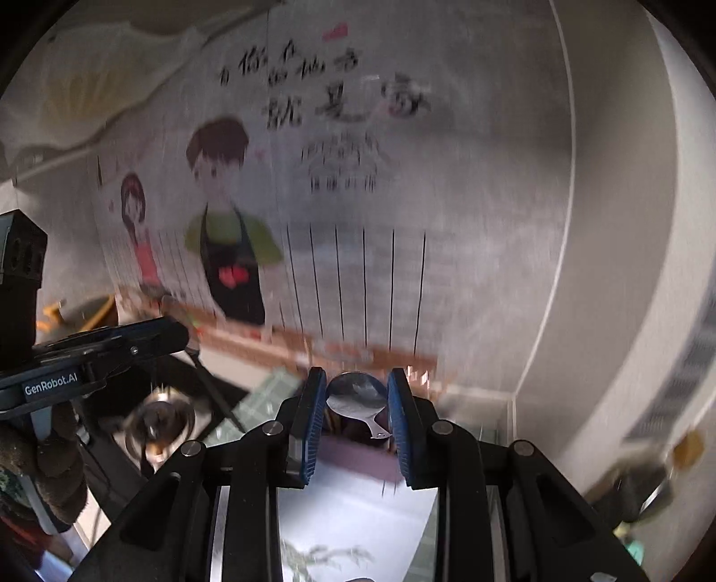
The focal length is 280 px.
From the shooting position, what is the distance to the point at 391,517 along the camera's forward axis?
293 millimetres

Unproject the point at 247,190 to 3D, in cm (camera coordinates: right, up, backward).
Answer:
(-17.3, 18.1, -38.9)

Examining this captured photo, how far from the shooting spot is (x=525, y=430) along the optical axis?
301 millimetres

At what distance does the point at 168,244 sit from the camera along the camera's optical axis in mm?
534

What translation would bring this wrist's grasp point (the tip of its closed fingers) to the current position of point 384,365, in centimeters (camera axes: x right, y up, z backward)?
(4.6, -6.8, -33.2)

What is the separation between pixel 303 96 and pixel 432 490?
22.81 inches

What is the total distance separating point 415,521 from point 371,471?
0.101 m

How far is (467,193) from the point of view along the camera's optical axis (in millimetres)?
286

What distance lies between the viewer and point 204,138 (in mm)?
365

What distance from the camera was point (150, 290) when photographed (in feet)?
2.219

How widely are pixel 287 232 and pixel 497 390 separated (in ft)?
1.393

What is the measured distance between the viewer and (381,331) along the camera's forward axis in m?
0.429

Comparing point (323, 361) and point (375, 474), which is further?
point (323, 361)

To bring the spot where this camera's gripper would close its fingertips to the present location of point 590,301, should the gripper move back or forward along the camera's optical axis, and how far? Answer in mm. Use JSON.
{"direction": "forward", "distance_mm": 63}

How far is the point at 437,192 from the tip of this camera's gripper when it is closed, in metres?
0.258

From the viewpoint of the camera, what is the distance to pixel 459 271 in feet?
1.109

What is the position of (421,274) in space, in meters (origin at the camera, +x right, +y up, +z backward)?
(0.087, 0.040, -0.359)

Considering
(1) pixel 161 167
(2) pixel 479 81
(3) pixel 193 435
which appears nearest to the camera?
(2) pixel 479 81

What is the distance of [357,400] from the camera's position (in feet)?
0.400

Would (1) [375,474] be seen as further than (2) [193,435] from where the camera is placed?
No

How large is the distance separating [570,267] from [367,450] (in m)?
0.326

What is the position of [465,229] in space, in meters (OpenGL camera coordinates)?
(0.132, 0.091, -0.308)

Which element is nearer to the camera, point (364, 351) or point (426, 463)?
point (426, 463)

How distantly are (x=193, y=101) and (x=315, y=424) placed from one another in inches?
21.91

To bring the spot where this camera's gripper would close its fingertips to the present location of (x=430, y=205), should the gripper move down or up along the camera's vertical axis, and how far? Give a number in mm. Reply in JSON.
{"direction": "up", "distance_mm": 155}

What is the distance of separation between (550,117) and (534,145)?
0.045 m

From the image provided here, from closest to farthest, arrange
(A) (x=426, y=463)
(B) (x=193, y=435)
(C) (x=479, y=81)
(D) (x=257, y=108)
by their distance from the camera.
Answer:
(A) (x=426, y=463) → (C) (x=479, y=81) → (D) (x=257, y=108) → (B) (x=193, y=435)
